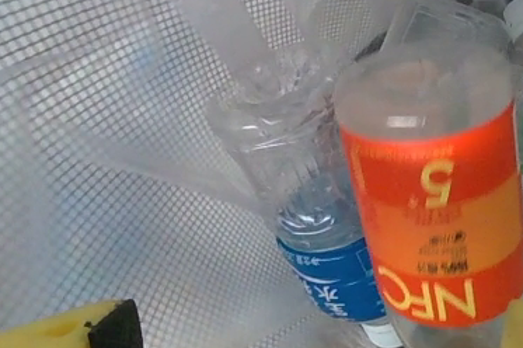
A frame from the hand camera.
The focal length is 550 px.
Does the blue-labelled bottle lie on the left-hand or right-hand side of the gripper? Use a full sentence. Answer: To grasp the blue-labelled bottle, the jaws have to slide left.
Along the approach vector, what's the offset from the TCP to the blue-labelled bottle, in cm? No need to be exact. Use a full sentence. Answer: For the fingertips to be even with the blue-labelled bottle, the arm must advance 12 cm.
